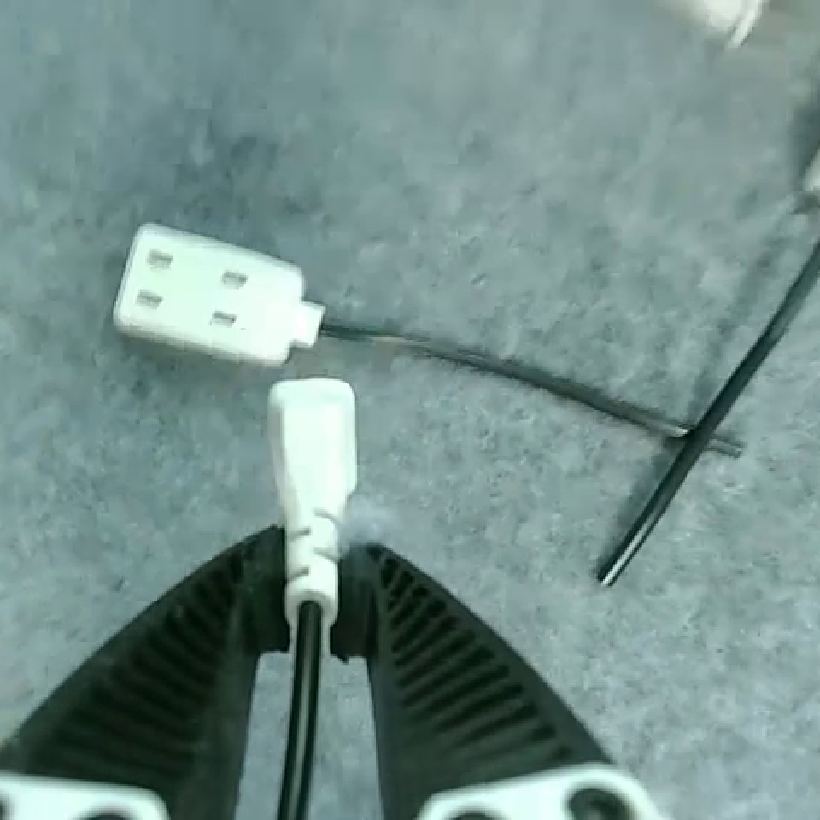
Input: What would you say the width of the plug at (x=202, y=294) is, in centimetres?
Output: 3.1 cm
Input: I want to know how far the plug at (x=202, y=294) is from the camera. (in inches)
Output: 8.5 in
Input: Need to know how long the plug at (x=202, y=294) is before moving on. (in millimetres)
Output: 56 mm
